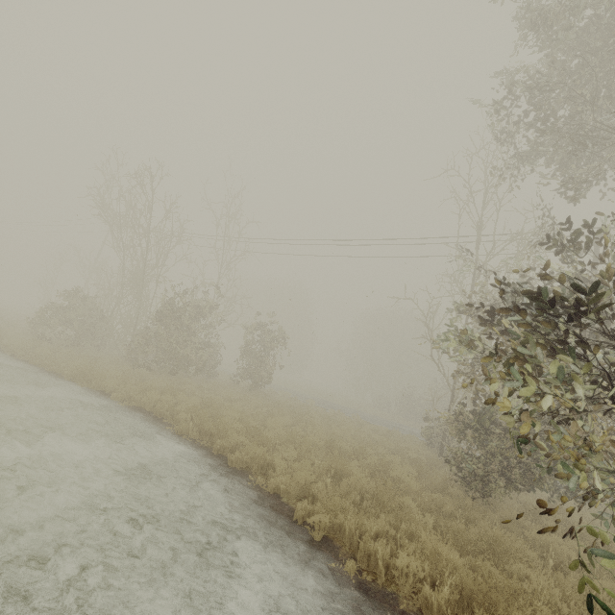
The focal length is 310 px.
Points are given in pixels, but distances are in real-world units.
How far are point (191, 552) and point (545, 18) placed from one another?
13.5m

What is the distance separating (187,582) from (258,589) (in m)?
0.91

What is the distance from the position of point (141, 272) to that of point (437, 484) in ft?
56.2

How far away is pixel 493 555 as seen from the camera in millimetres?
5715

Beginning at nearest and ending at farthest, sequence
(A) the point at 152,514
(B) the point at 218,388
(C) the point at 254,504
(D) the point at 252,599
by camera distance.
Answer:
1. (D) the point at 252,599
2. (A) the point at 152,514
3. (C) the point at 254,504
4. (B) the point at 218,388

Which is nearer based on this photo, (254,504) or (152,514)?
(152,514)

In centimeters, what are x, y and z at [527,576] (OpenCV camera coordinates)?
(383, 468, 536)

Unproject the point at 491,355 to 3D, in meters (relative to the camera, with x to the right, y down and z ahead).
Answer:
(2.37, 0.61, 3.97)

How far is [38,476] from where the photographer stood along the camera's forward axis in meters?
5.52

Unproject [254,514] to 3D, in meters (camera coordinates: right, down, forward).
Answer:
(-0.99, 3.84, 5.70)

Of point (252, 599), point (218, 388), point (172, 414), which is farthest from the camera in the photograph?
point (218, 388)

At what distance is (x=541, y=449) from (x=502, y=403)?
224cm

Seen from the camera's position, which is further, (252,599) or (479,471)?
(479,471)

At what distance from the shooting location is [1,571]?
3.50 meters

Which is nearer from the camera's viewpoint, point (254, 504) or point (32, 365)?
point (254, 504)

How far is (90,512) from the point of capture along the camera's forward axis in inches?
191

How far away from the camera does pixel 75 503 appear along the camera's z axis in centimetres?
500

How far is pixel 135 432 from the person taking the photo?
841 cm

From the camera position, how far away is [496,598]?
3.83 meters

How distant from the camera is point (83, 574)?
12.1ft

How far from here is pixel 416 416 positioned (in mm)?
32156
